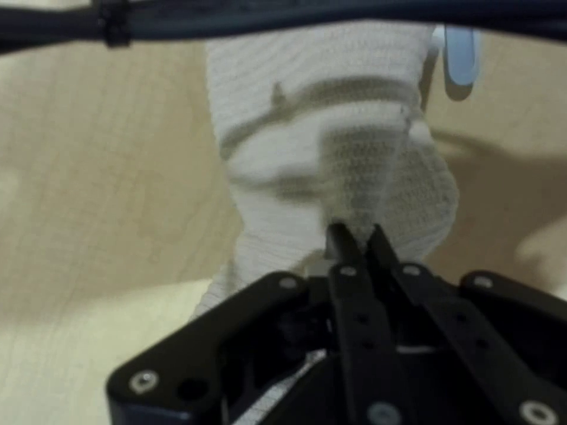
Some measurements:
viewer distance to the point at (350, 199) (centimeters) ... 15.0
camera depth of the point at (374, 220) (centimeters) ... 15.3
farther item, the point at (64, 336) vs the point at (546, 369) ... point at (64, 336)
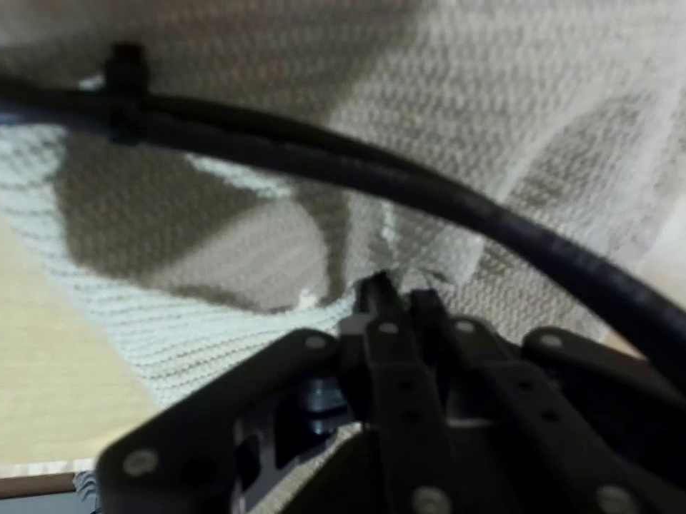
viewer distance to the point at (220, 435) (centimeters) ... 9.0
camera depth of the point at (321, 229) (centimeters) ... 14.2
